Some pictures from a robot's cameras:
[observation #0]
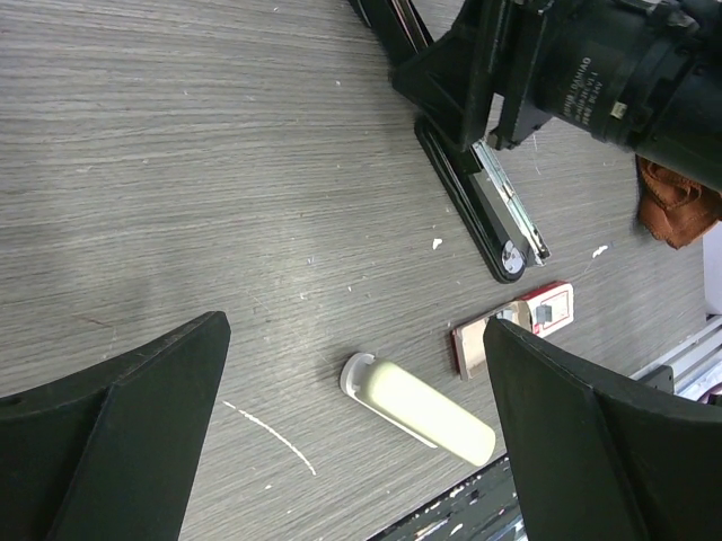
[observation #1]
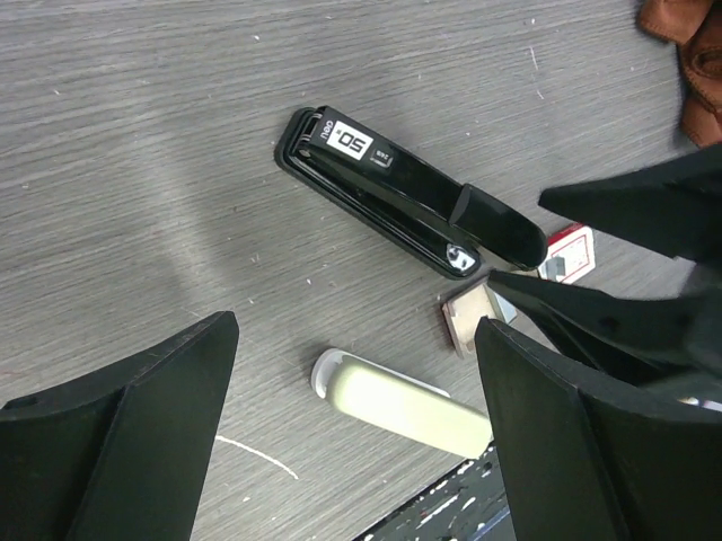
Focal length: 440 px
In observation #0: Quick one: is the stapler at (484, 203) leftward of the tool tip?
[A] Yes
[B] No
[B] No

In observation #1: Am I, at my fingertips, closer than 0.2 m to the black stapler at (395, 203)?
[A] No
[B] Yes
[B] Yes

